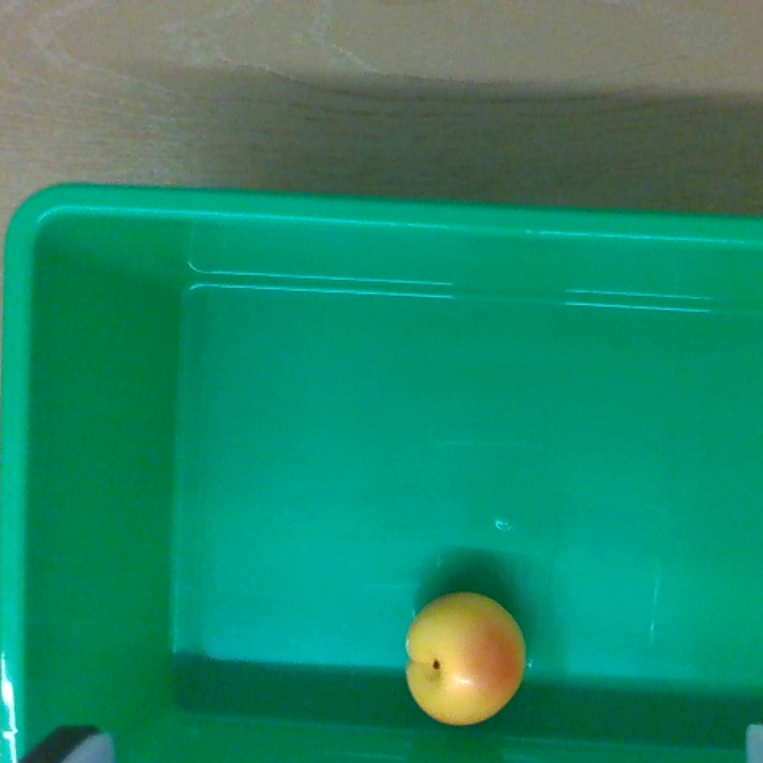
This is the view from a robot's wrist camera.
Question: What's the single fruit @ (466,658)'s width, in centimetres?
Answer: 5.7

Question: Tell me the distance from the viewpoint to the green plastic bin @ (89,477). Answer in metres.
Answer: 0.429

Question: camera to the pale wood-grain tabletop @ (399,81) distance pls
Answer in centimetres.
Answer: 49.0

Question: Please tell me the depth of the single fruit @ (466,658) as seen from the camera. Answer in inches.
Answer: 18.1

